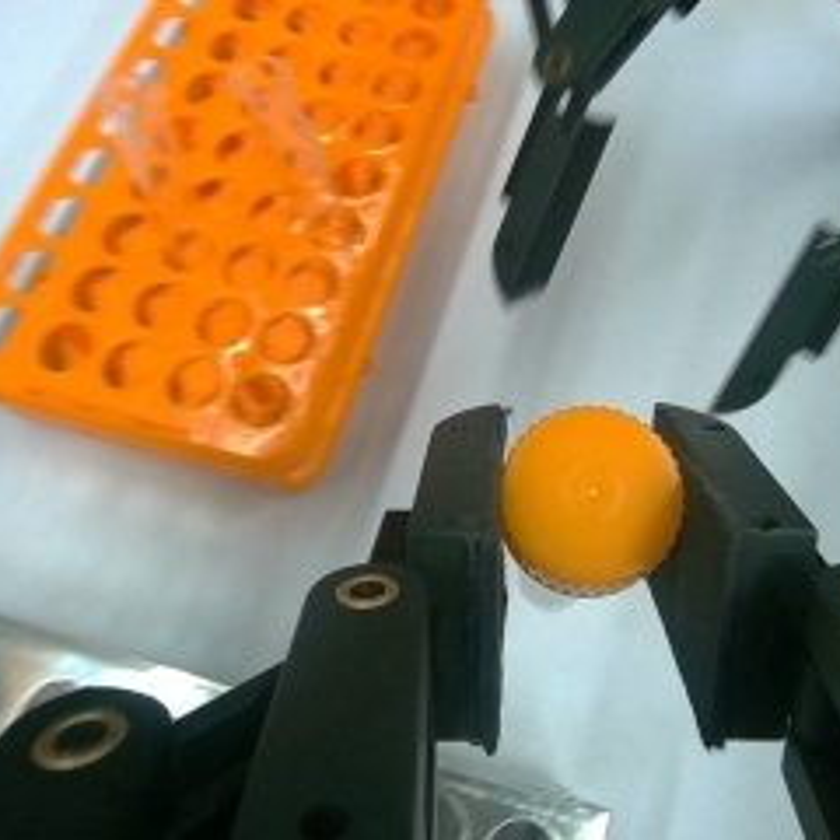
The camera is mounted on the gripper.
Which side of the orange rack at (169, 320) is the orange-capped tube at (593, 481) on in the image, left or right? right
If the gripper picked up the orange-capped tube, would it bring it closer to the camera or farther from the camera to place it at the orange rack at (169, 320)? farther
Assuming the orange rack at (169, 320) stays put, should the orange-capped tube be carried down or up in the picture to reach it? up
